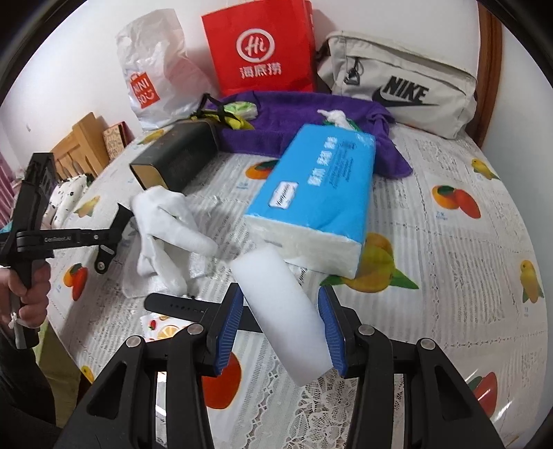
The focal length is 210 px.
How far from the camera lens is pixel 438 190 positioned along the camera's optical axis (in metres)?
0.224

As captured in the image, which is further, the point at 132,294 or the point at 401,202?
the point at 401,202

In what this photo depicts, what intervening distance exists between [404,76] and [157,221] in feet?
1.531

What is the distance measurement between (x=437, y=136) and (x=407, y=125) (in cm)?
7.1

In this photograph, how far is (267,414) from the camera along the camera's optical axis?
11.2 cm

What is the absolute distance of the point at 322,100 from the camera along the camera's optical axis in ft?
1.225

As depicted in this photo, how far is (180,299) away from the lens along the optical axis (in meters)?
0.172

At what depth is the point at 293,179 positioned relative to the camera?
166mm

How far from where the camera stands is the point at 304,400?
11.7 centimetres

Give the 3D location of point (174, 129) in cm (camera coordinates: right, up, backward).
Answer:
(-16.9, 16.6, -27.5)

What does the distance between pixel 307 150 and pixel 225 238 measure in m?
0.121

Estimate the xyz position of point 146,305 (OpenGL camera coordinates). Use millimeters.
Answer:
(-132, -70, -170)

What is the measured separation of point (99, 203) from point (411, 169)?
0.541m

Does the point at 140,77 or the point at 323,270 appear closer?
the point at 323,270

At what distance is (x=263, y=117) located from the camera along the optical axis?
15.04 inches

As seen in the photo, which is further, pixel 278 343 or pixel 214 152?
pixel 214 152

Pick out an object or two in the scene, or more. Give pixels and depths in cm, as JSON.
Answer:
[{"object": "black strap", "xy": [180, 306], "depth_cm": 16.8}, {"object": "white sponge block", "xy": [280, 311], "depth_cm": 10.4}, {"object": "purple towel", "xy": [294, 117], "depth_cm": 36.7}, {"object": "glove", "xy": [166, 221], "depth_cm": 17.2}, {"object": "beige Nike bag", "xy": [397, 79], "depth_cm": 28.0}, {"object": "blue tissue pack", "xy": [318, 187], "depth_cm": 15.7}]

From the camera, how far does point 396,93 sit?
299 millimetres
